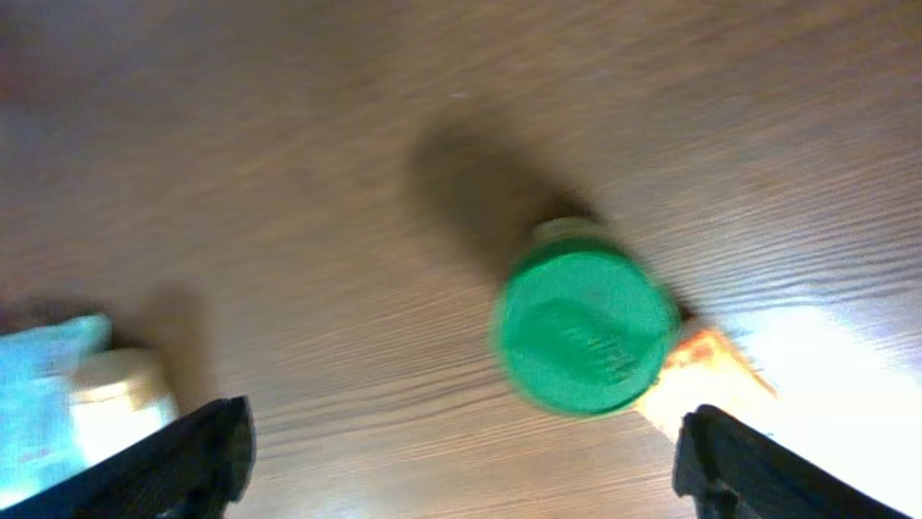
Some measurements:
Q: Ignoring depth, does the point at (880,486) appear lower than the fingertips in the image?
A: Yes.
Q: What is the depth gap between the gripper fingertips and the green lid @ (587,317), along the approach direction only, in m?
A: 0.08 m.
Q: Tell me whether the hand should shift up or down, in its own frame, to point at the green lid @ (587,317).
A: Down.
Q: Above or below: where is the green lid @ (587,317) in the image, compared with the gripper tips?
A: Above.
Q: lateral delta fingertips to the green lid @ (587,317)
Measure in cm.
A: 5 cm to the right.
